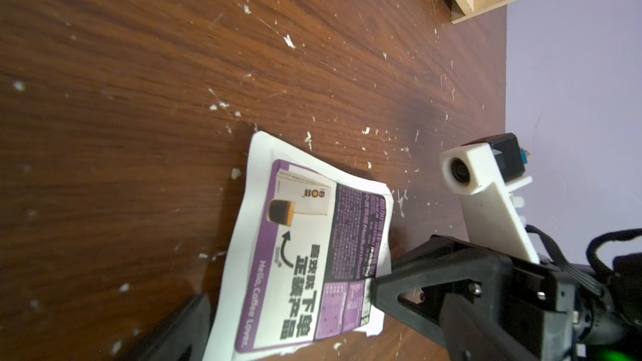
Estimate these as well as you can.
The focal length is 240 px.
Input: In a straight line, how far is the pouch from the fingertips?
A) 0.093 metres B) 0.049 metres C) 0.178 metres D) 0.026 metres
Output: D) 0.026 metres
